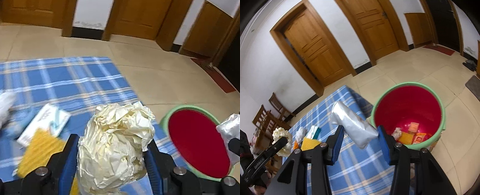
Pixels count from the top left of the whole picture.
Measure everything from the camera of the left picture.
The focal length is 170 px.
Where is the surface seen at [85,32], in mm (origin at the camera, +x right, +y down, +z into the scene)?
(-369, -699, 1724)

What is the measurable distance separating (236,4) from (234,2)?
53 mm

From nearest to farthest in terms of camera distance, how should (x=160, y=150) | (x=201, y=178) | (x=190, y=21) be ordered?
(x=201, y=178) < (x=160, y=150) < (x=190, y=21)

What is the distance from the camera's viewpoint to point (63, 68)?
39.3 centimetres

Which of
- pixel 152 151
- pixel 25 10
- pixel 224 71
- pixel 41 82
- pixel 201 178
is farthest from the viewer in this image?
pixel 224 71

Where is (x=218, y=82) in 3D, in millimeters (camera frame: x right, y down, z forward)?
(1407, -201, 2128)

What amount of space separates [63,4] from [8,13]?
672 mm

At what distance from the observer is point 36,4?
152.5 cm

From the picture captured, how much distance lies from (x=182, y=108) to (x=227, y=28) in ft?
8.327

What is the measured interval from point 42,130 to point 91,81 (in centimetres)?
19.0

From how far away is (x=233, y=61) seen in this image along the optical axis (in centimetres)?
229.5

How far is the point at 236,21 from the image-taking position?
2004 mm

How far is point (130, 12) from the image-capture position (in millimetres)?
1925

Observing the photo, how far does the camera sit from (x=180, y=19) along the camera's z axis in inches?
76.28

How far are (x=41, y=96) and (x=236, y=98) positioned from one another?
2445mm

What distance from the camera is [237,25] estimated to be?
2057 millimetres

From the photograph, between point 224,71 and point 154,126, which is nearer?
point 154,126

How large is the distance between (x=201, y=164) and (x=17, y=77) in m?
0.586

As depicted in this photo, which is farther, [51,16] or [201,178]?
[51,16]

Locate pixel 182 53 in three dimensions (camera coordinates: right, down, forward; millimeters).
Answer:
(926, -650, 2351)

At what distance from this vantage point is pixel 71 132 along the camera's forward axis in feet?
0.903

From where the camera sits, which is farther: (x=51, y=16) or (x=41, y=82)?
(x=51, y=16)

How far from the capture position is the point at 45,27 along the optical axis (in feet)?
5.623
